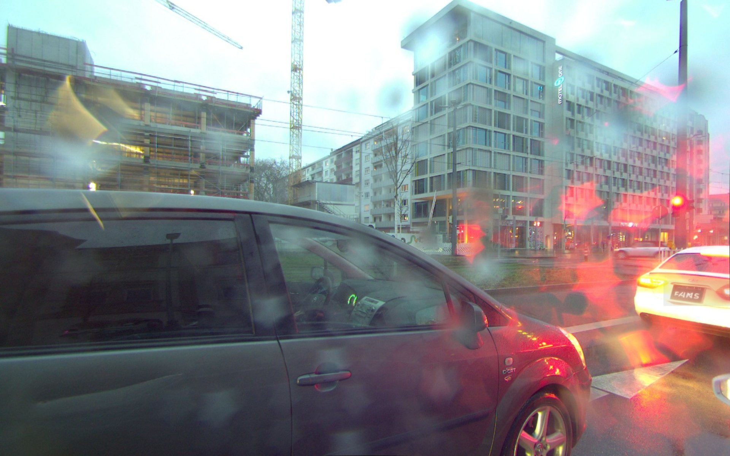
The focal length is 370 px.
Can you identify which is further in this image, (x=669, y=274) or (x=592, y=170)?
(x=592, y=170)

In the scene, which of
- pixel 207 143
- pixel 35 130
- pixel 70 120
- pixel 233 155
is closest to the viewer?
pixel 35 130

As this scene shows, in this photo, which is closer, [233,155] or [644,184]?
[233,155]

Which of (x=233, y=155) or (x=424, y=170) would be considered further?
(x=424, y=170)

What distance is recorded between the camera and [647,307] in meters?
5.48

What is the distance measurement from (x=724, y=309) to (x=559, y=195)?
65.0 m

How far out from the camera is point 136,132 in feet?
132

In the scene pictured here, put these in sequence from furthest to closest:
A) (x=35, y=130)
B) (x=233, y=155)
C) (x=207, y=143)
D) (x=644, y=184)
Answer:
1. (x=644, y=184)
2. (x=233, y=155)
3. (x=207, y=143)
4. (x=35, y=130)

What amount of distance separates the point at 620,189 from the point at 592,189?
359 inches

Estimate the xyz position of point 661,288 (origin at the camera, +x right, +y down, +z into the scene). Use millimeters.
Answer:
(4234, 802, 5398)

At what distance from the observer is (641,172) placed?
76181 mm

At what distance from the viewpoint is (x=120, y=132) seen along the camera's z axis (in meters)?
37.1

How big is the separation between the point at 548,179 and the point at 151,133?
195 feet

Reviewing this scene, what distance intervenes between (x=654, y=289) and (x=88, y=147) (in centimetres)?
4432

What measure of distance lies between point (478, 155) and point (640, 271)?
53.4 metres

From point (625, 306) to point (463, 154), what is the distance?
52670 millimetres

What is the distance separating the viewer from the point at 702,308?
4.96 meters

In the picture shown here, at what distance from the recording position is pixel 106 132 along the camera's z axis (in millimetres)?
41044

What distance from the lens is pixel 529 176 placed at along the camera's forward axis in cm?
6225

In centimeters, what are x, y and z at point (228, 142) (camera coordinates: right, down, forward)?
(-1671, -1015, 4489)

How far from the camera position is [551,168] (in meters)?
64.2

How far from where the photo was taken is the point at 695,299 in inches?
199

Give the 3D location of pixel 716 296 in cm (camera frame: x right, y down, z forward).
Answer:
(459, 83, 493)
